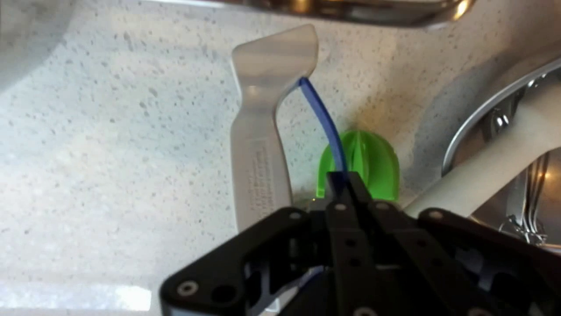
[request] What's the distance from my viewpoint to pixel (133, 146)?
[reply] 216 millimeters.
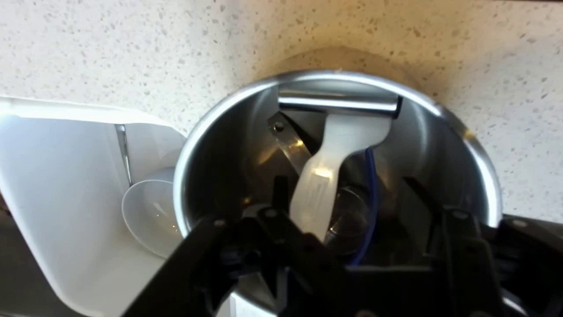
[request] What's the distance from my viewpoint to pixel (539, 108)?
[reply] 223 millimeters.
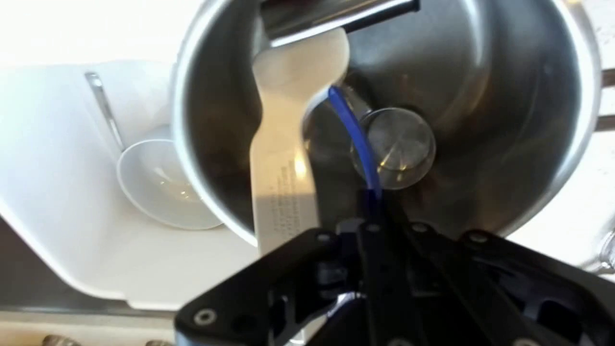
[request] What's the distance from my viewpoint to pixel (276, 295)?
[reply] 97 millimeters.
